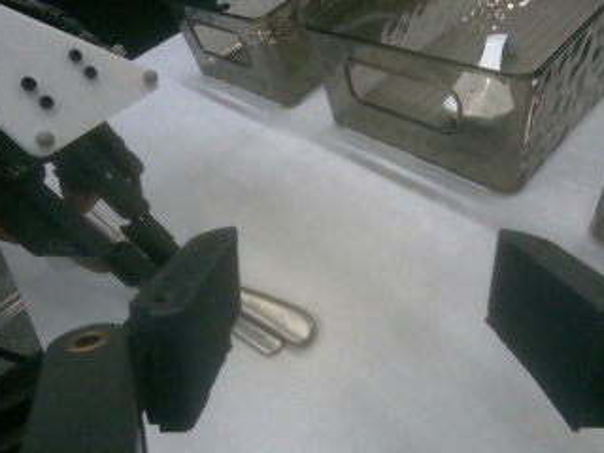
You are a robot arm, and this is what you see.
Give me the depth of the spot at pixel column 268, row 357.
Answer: 20.5cm
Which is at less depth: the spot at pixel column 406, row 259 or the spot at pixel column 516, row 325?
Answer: The spot at pixel column 516, row 325
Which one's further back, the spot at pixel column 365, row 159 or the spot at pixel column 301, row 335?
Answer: The spot at pixel column 365, row 159
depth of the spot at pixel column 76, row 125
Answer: 15.6cm
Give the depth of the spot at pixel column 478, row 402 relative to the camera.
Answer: 16.5cm
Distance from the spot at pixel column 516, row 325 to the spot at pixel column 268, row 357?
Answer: 14.1cm
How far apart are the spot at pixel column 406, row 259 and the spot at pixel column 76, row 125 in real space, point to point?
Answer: 16.3cm
